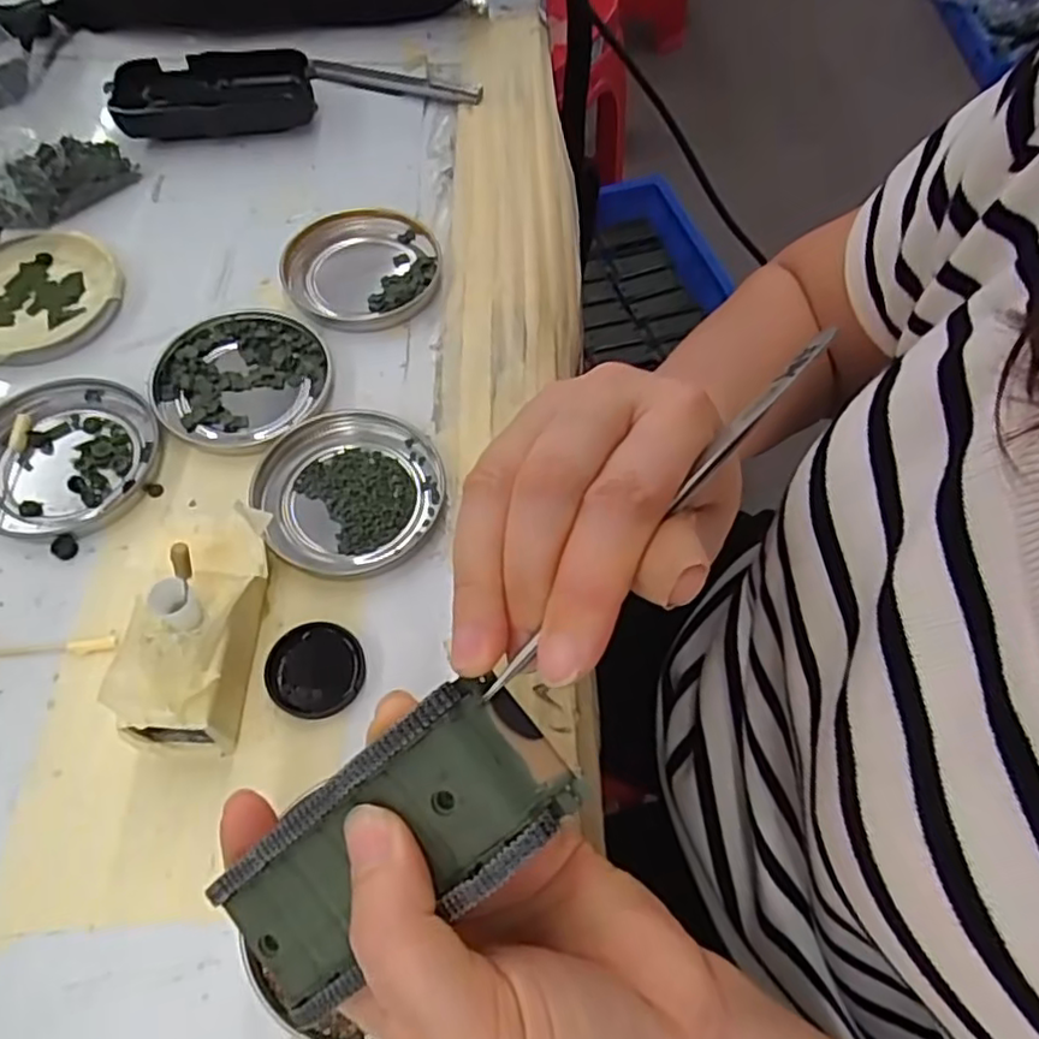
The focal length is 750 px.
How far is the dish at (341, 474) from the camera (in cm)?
31.9
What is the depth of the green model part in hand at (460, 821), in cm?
18.5
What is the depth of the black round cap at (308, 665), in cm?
28.3
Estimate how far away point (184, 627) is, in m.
0.253
